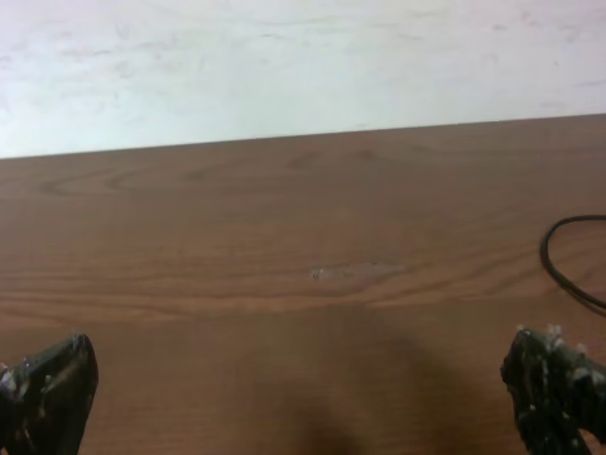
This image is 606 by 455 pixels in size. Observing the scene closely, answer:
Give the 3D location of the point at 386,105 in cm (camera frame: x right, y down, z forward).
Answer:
(12.3, -17.9, 60.4)

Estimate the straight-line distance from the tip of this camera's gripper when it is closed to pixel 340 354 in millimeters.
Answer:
211

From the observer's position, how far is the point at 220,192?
49.8 centimetres

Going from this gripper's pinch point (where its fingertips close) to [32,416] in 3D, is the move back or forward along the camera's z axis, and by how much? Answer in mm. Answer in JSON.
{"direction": "back", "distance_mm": 17}

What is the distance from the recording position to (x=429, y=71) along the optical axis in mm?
580

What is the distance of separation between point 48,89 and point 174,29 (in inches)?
7.96

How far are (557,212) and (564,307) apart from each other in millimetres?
141

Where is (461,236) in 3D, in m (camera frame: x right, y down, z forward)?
(0.153, 0.009, 0.400)

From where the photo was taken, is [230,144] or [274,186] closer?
[274,186]

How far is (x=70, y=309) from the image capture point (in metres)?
0.347

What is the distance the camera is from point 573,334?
0.979 ft

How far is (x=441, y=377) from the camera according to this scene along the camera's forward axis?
0.276 m

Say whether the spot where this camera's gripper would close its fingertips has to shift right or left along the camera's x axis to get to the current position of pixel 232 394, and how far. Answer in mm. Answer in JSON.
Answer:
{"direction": "left", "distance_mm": 44}

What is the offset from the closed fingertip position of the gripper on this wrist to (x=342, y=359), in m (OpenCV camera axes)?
(0.031, 0.059, 0.197)

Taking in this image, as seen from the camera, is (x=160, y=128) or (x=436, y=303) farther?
(x=160, y=128)

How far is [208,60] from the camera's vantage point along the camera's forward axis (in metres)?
0.553

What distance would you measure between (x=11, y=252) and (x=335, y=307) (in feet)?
1.137

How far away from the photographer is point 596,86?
0.605 metres

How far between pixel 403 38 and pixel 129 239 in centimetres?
43.4

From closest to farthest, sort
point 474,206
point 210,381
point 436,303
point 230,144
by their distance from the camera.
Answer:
point 210,381 < point 436,303 < point 474,206 < point 230,144

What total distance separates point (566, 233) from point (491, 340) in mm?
168

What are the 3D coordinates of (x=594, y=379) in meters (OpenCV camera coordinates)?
(0.048, 0.025, 0.069)

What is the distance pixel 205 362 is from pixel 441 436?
0.164m

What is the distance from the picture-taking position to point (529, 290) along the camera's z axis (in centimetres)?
33.6

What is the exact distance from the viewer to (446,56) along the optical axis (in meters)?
0.569

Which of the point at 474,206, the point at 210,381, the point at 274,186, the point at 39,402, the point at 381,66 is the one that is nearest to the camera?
the point at 39,402

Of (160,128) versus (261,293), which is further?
(160,128)
